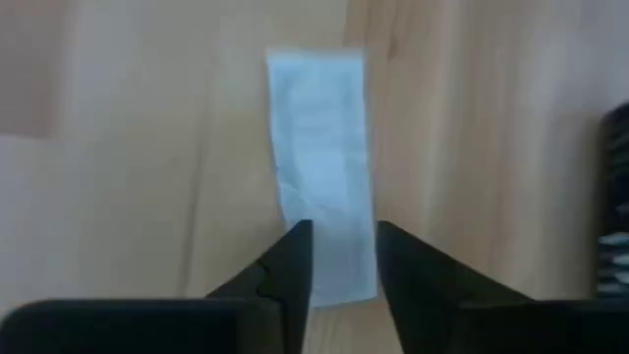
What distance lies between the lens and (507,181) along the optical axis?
0.133 metres

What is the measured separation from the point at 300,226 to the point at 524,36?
0.125 m

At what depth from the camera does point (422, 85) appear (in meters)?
0.124

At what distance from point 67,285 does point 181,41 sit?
3.33 inches

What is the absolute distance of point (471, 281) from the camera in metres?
0.064

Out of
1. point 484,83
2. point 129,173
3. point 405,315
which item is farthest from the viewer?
point 484,83

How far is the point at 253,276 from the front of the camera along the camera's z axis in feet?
0.219

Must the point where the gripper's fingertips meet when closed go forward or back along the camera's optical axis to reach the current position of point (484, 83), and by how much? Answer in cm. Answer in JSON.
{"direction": "forward", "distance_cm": 2.1}

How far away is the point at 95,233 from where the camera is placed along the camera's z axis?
0.325 ft

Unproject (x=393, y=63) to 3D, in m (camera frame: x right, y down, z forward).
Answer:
(0.030, -0.044, 0.121)

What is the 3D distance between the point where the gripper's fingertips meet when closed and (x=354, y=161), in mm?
26

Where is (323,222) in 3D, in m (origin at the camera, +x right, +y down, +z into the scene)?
(0.003, 0.016, 0.114)

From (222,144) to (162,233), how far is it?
3.5cm

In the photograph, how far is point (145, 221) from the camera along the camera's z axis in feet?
0.335

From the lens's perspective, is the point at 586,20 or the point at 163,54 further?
the point at 586,20

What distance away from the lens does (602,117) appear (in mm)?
144

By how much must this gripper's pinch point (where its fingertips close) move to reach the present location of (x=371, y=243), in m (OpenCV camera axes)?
(0.011, 0.006, 0.009)

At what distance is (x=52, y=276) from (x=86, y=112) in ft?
0.168

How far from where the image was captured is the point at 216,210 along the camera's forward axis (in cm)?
10.7

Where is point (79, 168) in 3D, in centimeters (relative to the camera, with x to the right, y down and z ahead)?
(-7.3, -0.3, 9.8)

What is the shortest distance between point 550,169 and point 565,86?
0.124 feet

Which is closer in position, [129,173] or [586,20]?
[129,173]

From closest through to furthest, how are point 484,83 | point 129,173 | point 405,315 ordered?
point 405,315 → point 129,173 → point 484,83

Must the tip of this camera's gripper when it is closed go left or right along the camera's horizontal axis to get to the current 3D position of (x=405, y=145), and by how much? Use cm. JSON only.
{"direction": "right", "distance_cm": 2.4}

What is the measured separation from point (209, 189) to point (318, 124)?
0.044 m

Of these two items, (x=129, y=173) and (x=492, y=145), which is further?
(x=492, y=145)

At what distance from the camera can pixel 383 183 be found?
120 mm
